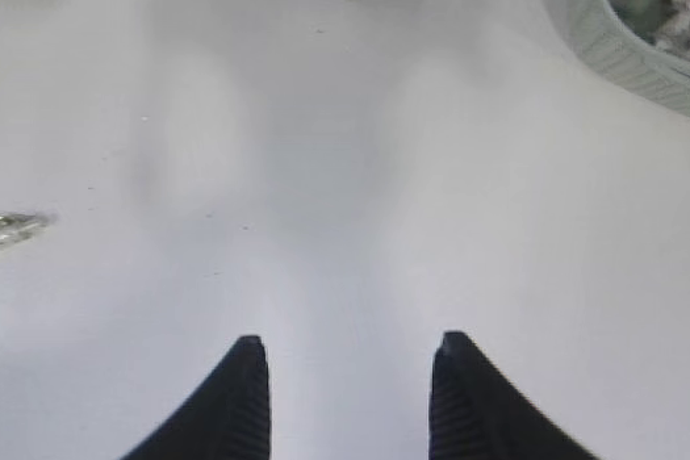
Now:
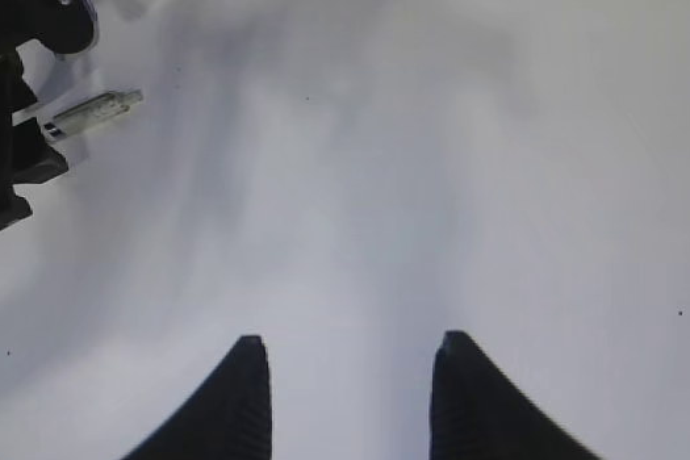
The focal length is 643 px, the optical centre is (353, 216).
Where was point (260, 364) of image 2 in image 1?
on the gripper
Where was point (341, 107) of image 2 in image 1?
[280, 237]
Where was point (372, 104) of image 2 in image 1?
[316, 235]
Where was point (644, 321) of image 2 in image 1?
out of view
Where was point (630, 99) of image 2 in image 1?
[599, 238]
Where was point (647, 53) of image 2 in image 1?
[617, 188]
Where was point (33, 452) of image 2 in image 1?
out of view
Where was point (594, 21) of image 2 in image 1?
[561, 151]
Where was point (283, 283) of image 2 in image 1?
hidden
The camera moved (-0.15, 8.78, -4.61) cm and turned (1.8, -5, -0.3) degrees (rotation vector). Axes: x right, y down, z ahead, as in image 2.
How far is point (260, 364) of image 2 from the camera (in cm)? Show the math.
Match in image 1: it moves with the camera, so can't triangulate
Estimated depth ~ 10.7 cm
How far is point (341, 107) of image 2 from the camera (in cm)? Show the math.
Match in image 1: (280, 237)
Lens distortion: small
Without the rotation = (280, 237) rotated by (-1.8, 5, 0.3) degrees = (336, 257)
Parallax in y = 257 - 107 = 150 px
Pixels from centre = 257 - 216 = 41 px
Depth = (focal length * move down - pixels from centre * move ahead) / parallax = (643 * 8.78 - 41 * (-4.61)) / 150 = (5645.54 - (-189.01)) / 150 = 5834.55 / 150 = 38.9 cm
